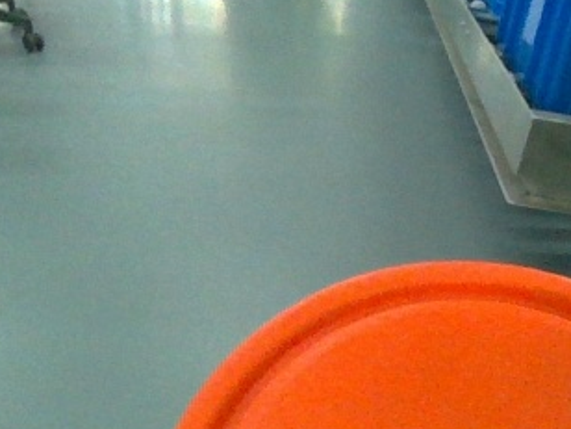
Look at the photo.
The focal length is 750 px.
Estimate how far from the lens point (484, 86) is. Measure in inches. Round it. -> Somewhere near 40 in.
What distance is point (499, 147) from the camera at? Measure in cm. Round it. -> That's 94 cm.
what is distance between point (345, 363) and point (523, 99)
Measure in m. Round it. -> They're about 0.81 m apart.
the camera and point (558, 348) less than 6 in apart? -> Yes.
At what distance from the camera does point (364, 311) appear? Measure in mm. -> I'd say 72 mm.
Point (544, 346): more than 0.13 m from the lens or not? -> No.
